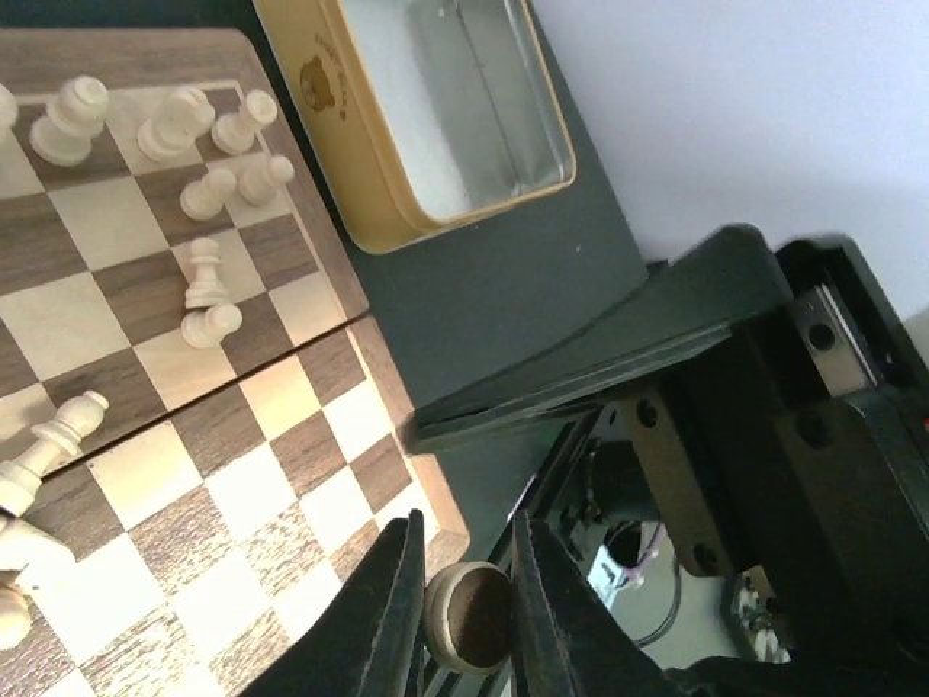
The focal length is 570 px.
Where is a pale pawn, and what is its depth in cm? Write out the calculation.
Pixel: (205, 196)
Endpoints: (184, 209), (236, 180)
Size in the image = sqrt((236 - 184)^2 + (209 - 180)^2) = 60 px
True size: about 2.4 cm
Distance = focal length * true size / size in the image = 570 * 2.4 / 60 = 22.8 cm
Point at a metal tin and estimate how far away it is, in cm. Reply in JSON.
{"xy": [430, 112], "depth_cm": 39.3}
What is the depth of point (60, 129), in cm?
18.6
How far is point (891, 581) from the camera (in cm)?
10.8
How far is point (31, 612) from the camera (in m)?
0.176
